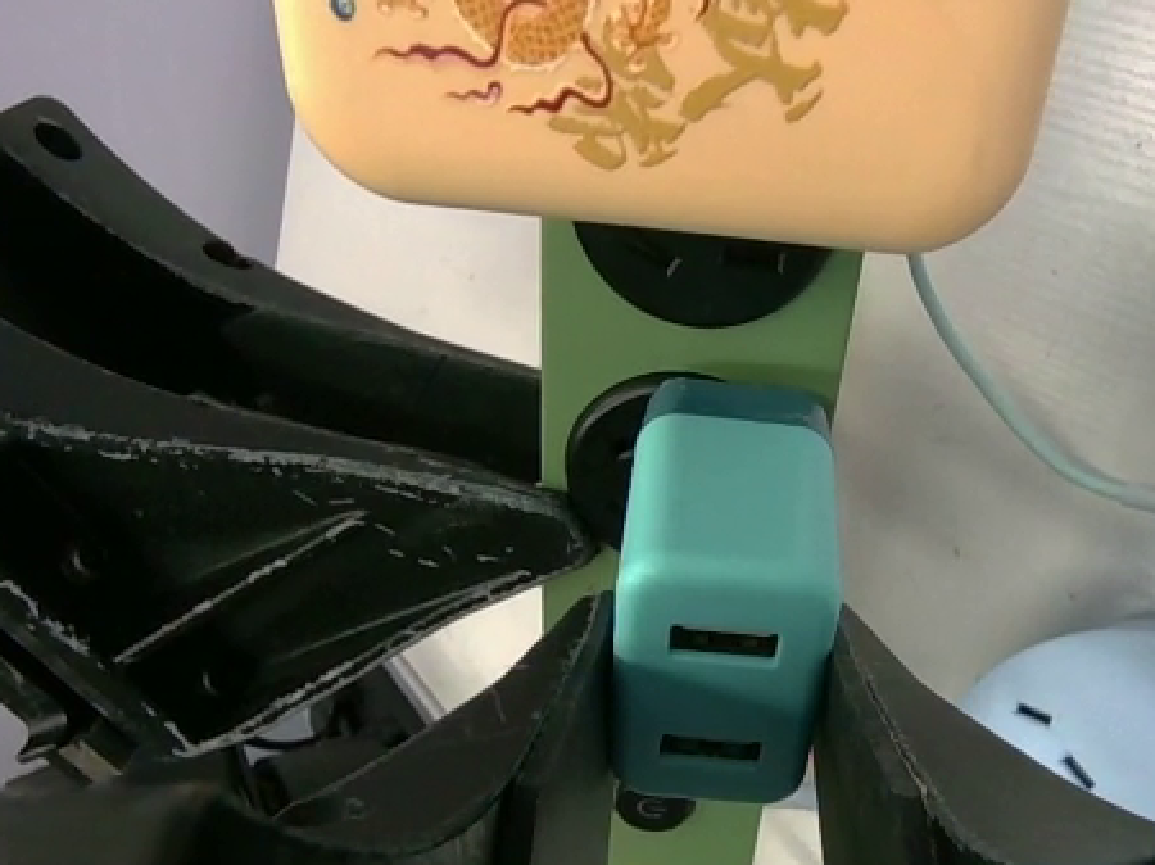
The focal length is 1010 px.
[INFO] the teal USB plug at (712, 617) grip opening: 2.6 cm
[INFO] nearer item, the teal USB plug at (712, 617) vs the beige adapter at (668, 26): the beige adapter
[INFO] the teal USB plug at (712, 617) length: 5.6 cm
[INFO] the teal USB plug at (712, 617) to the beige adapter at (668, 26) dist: 6.3 cm
